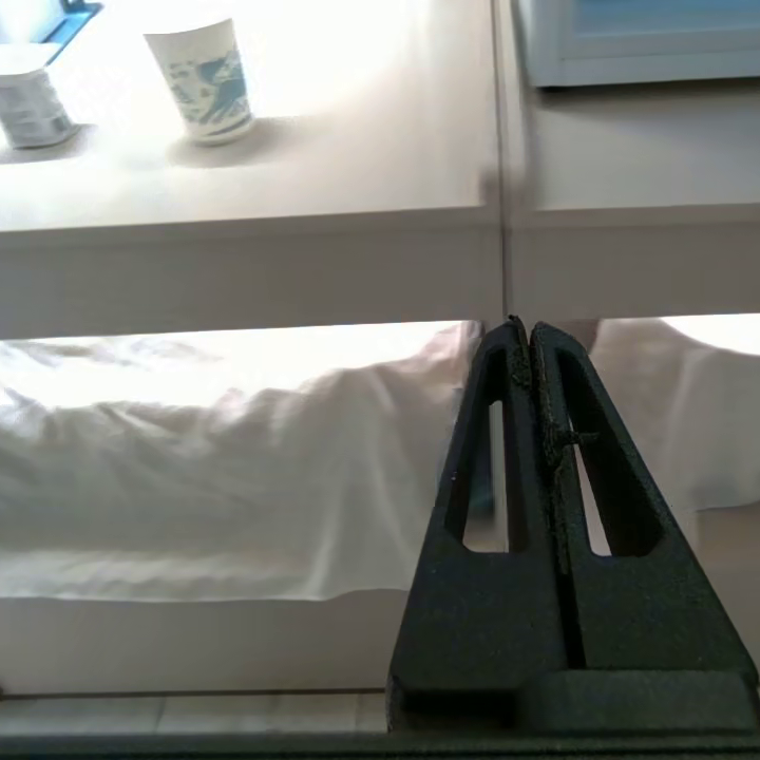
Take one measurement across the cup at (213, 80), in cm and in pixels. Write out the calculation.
Real size: about 5.3 cm
Edges: (170, 91), (243, 74)
Size in the image = sqrt((243 - 170)^2 + (91 - 74)^2) = 75 px
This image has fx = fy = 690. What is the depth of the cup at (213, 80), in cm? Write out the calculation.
Depth = focal length * real size / size in the image = 690 * 5.3 / 75 = 48.8 cm
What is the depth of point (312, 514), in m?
0.80
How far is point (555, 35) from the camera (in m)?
0.51
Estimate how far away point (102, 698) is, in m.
1.12
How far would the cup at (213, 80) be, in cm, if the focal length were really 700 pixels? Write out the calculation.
Depth = focal length * real size / size in the image = 700 * 5.3 / 75 = 49.5 cm
